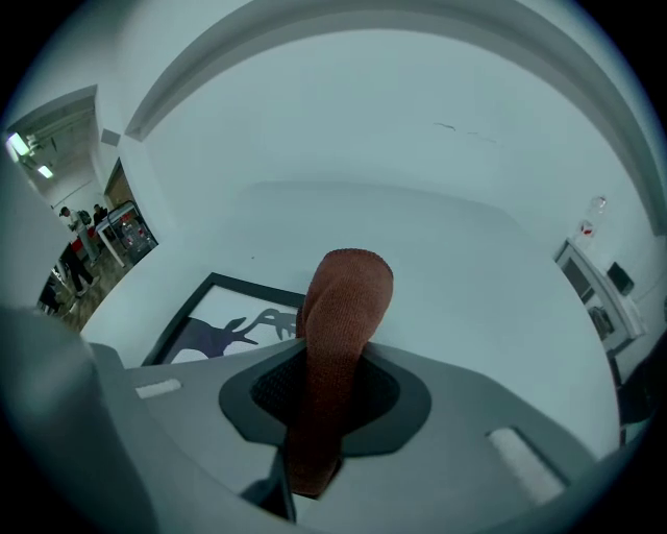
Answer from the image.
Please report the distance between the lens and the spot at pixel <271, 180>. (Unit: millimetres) around 659 mm
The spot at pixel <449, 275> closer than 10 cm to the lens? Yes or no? no
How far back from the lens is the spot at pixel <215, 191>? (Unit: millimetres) around 781 mm
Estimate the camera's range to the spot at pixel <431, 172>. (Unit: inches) around 18.3 in
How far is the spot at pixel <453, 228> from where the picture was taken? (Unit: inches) around 12.0 in
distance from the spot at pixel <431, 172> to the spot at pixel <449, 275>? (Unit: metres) around 0.465 m
